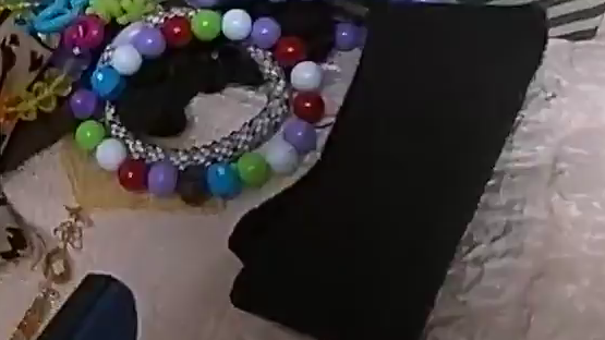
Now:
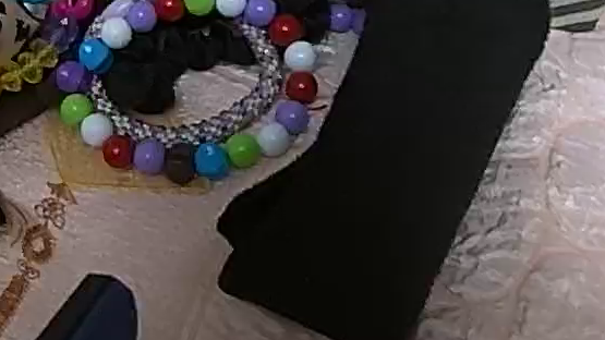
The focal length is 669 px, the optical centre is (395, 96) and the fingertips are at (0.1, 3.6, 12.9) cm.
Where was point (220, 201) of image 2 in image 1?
[231, 219]
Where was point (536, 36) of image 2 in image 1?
[535, 47]
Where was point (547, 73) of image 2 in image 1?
[549, 82]
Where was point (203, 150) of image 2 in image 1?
[214, 171]
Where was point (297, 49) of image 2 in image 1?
[302, 69]
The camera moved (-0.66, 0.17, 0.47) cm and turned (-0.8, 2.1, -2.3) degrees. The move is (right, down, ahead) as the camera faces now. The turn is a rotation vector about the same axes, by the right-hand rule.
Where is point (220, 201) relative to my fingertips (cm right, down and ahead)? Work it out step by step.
In image 1: (231, 219)
Lens distortion: small
With the camera's turn undone = (231, 219) rotated by (0.8, -2.1, 2.3) degrees = (201, 203)
Parallax in x = 201 - 220 = -19 px
Pixels from centre = 201 - 395 = -194 px
Depth = (focal length * move right - pixels from centre * move ahead) / parallax = (669 * (-0.66) - (-194) * 0.47) / (-19) = (-441.54 - (-91.18)) / (-19) = -350.36 / (-19) = 18.4 cm
Right of the camera: about -5.0 cm
Down from the camera: about 3.0 cm
From the fingertips = (right, down, depth) - fingertips = (-5.0, 3.0, 18.4) - (0.1, 3.6, 12.9) = (-5.1, -0.6, 5.5) cm
Would closing now pinch that exact spot? no
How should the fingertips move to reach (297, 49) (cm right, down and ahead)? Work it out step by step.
In image 1: (302, 69)
Lens distortion: small
With the camera's turn undone = (302, 69) rotated by (0.8, -2.1, 2.3) degrees = (278, 55)
Parallax in x = 278 - 297 = -19 px
Pixels from centre = 278 - 395 = -117 px
Depth = (focal length * move right - pixels from centre * move ahead) / parallax = (669 * (-0.66) - (-117) * 0.47) / (-19) = (-441.54 - (-54.99)) / (-19) = -386.55 / (-19) = 20.3 cm
Right of the camera = (x - centre x) * depth / focal length = (297 - 395) * 20.3 / 669 = -3.0 cm
Down from the camera = (y - centre y) * depth / focal length = (49 - 96) * 20.3 / 669 = -1.4 cm
From the fingertips = (right, down, depth) - fingertips = (-3.0, -1.4, 20.3) - (0.1, 3.6, 12.9) = (-3.1, -5.0, 7.4) cm
Would closing now pinch that exact spot? no
